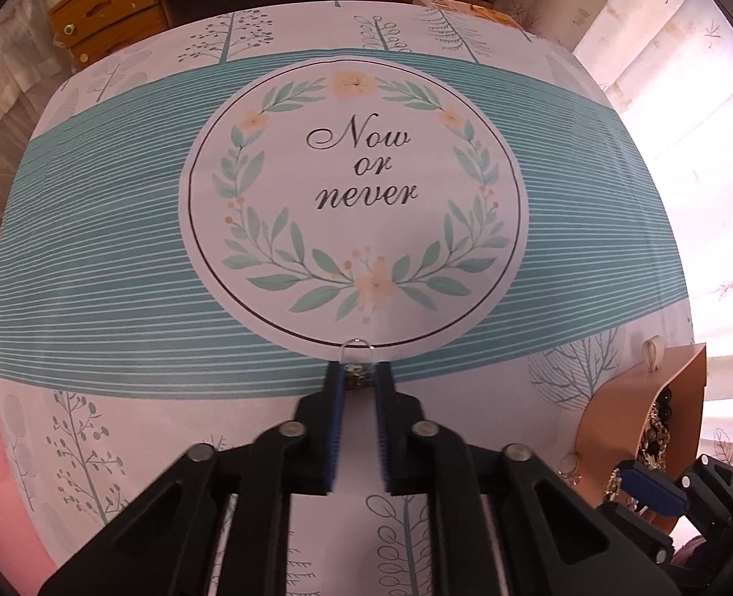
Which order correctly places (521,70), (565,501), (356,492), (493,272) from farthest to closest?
(521,70) > (493,272) > (356,492) > (565,501)

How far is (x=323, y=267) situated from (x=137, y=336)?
10.3 cm

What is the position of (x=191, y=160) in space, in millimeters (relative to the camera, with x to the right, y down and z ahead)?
(-101, -79, 140)

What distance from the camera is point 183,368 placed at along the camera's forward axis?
0.12 meters

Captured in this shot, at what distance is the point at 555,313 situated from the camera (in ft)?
0.49

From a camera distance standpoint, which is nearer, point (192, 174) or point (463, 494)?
point (463, 494)

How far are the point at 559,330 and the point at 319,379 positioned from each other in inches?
5.29

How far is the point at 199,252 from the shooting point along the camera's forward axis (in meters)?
0.13

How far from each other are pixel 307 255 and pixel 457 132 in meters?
0.12

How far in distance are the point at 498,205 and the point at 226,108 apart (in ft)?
0.58

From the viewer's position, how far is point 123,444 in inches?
4.23

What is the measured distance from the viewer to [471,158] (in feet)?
0.53

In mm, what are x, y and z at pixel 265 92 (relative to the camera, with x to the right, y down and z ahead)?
(-65, -132, 154)

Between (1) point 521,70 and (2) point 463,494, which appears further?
(1) point 521,70

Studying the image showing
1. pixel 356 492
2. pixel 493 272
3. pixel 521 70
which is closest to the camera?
pixel 356 492

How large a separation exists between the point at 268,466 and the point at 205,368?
7.7 cm

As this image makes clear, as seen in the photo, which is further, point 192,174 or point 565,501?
point 192,174

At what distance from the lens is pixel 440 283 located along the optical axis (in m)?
0.14

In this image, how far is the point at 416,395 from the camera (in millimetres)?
133

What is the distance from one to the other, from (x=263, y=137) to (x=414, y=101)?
99 mm

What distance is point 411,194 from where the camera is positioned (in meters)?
0.15

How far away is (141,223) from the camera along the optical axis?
13.0cm

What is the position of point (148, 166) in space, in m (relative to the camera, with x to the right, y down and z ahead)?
(-0.133, -0.079, 0.136)
